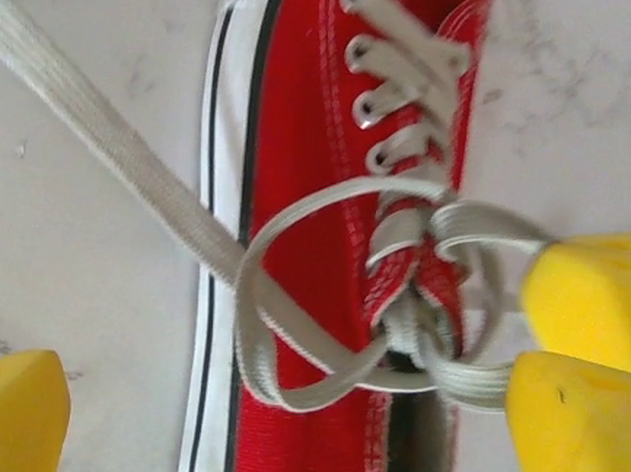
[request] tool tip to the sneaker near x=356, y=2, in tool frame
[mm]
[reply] right 18 mm; up 44 mm; forward 95 mm
